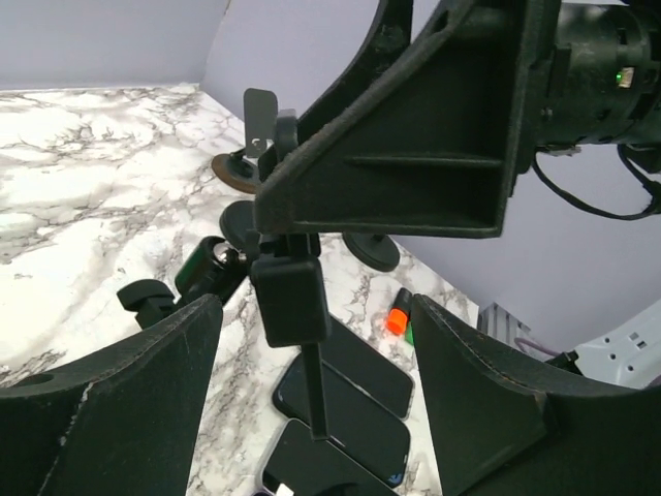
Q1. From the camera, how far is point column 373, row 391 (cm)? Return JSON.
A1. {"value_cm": 45.0}

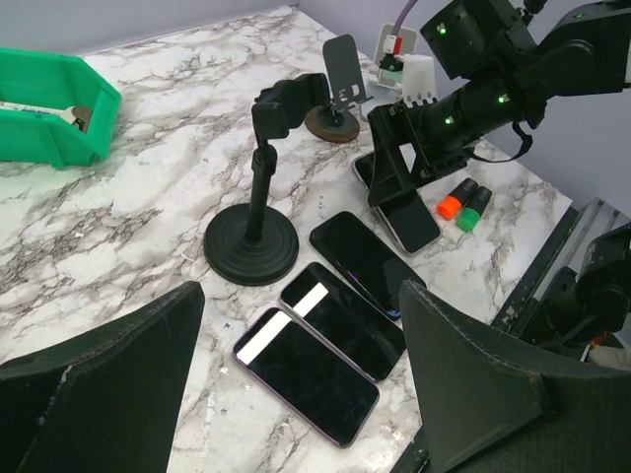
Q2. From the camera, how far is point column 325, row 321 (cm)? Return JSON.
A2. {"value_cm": 42.2}

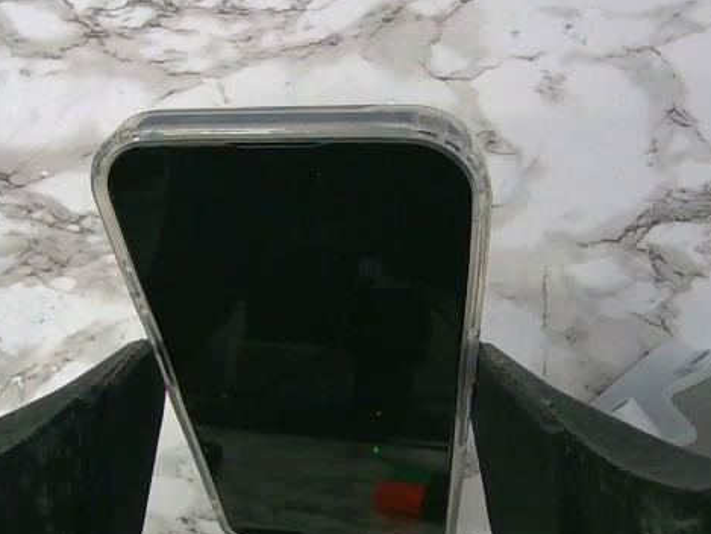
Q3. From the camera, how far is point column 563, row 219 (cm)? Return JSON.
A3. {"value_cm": 27.8}

